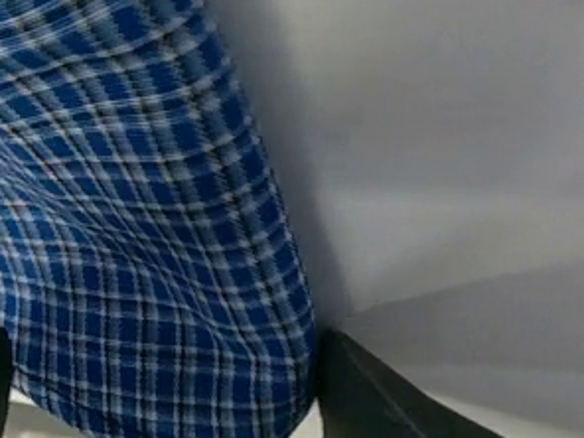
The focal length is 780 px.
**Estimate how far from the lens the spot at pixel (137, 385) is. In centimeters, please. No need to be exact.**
14 centimeters

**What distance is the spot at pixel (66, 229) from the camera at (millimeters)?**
135 millimeters

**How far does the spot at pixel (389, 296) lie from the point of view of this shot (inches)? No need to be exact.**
5 inches

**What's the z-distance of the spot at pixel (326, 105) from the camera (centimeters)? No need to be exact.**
11 centimeters

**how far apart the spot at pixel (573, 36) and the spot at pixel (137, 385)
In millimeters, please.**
94 millimeters

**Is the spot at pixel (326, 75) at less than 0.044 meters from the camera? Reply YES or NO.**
NO

